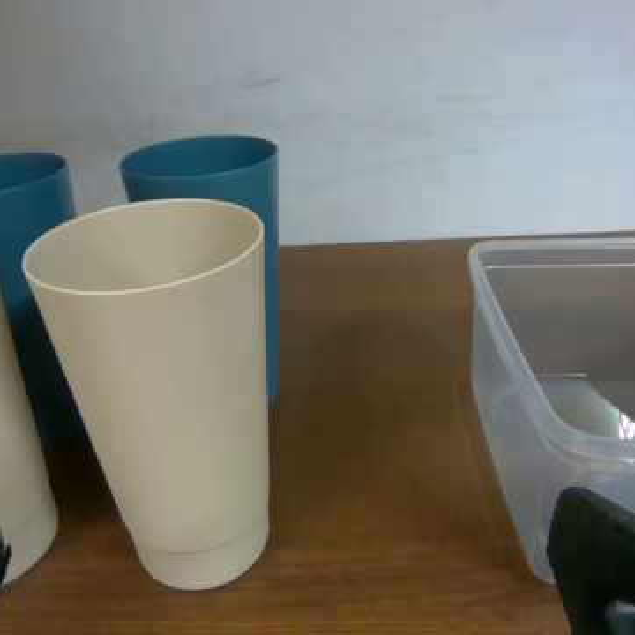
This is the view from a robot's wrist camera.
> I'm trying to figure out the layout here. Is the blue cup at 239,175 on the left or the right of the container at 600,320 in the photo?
left
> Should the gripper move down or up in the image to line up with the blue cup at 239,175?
up
